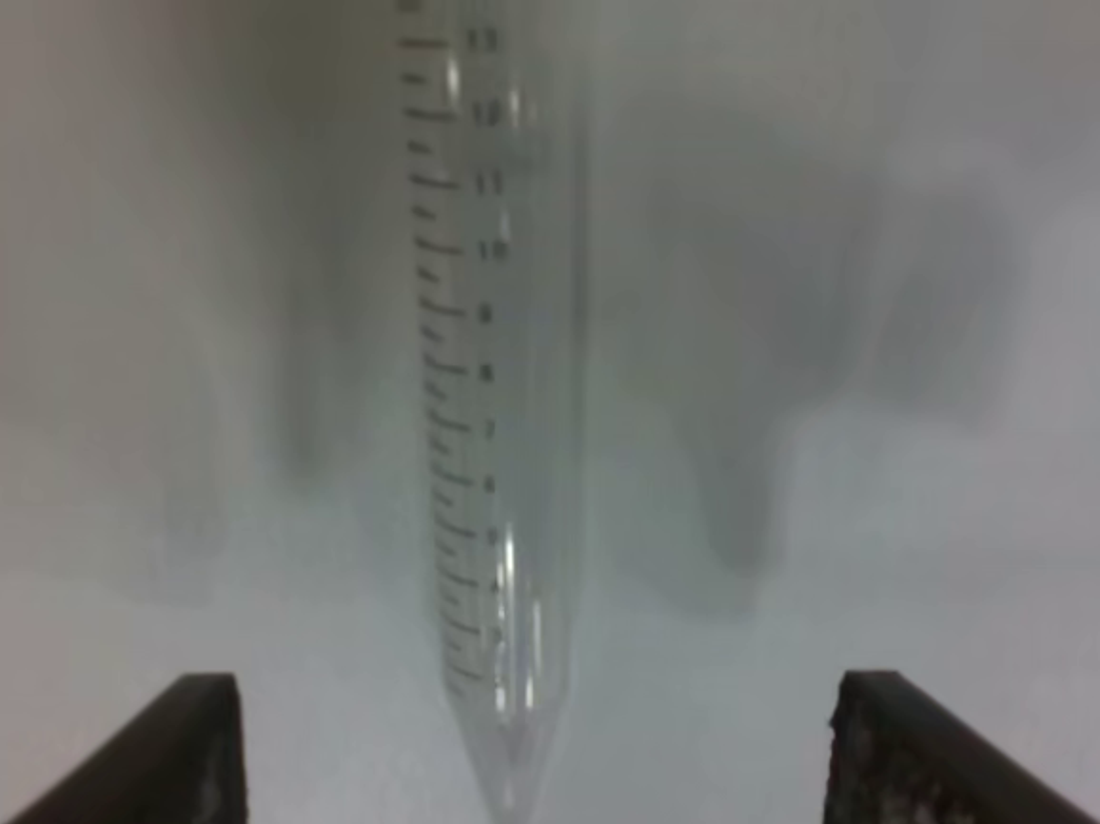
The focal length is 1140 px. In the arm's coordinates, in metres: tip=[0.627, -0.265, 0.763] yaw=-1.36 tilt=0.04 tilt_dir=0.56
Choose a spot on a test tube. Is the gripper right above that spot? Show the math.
Test tube: at (499, 438)
Going straight down, the gripper lands at: (528, 586)
Gap right in the picture ≈ -0.004 m
Gap up in the picture ≈ 0.021 m
Picture right, in the arm's axes = (cos(yaw), sin(yaw)) = (cos(-1.36), sin(-1.36)) = (0.209, -0.978)
Picture up, in the arm's axes = (-sin(yaw), cos(yaw)) = (0.978, 0.209)
Move = gap right × picture right + gap up × picture up = -0.004 × (0.209, -0.978) + 0.021 × (0.978, 0.209) = (0.020, 0.008) m
Goal = tip + move = (0.627, -0.265) + (0.020, 0.008) = (0.647, -0.257) m
Distance to move = √(0.020² + 0.008²) = 0.022 m
Lined up (within 0.02 m)? 0.022 ≥ 0.02, so no
